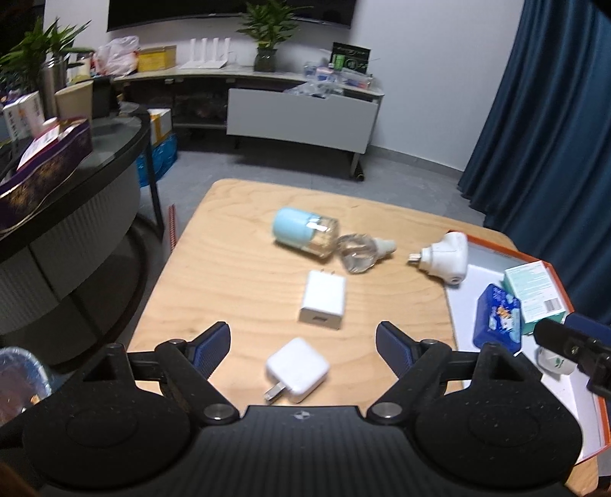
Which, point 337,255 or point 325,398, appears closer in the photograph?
point 325,398

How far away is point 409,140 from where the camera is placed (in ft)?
4.825

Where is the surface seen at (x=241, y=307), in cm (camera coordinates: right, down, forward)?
(-5.9, 4.0, 25.8)

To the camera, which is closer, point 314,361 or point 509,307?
point 314,361

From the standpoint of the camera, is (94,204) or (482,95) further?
(482,95)

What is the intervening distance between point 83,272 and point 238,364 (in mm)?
376

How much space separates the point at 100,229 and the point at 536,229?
145.8cm

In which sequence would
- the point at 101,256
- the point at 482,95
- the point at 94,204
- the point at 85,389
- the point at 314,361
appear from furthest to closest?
the point at 482,95, the point at 101,256, the point at 94,204, the point at 314,361, the point at 85,389

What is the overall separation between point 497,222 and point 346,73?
3.340 feet

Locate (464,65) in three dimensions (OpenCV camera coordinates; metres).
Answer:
(0.862, -1.075, 1.080)

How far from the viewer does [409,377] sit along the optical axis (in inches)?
2.75

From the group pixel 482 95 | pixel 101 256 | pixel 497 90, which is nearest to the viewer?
pixel 101 256

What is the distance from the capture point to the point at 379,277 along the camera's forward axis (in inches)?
12.45

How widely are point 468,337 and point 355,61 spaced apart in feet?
4.342

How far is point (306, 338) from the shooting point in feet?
0.807

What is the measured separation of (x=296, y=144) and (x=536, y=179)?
1.229 meters

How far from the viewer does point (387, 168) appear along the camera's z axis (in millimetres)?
1468

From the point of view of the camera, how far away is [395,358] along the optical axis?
0.107 metres

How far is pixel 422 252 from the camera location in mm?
318

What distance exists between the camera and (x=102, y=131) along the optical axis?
39.5cm

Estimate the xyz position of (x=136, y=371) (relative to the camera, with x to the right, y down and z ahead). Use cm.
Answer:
(-5.8, 3.7, 8.0)

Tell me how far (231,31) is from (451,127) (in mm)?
1318

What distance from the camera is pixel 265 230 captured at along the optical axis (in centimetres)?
34.2
